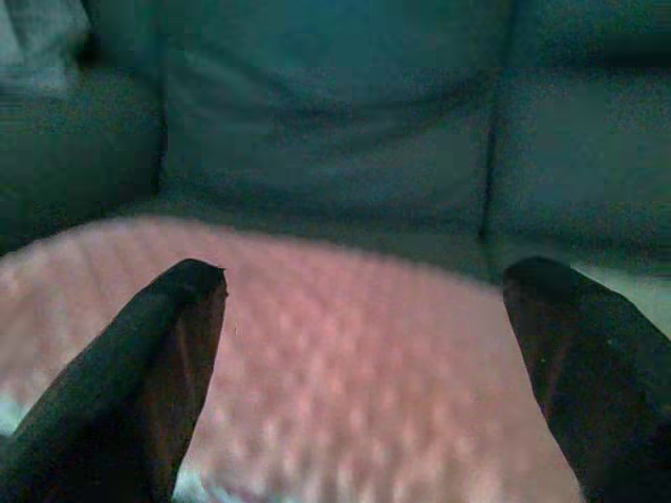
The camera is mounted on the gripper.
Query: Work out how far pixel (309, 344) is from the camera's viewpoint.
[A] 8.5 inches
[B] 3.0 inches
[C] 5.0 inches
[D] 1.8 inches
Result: [A]
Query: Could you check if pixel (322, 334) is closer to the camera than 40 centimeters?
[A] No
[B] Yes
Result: [B]
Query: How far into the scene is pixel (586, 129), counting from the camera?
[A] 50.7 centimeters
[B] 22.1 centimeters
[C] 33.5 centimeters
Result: [A]
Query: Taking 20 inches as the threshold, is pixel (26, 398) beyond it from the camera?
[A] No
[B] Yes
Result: [A]
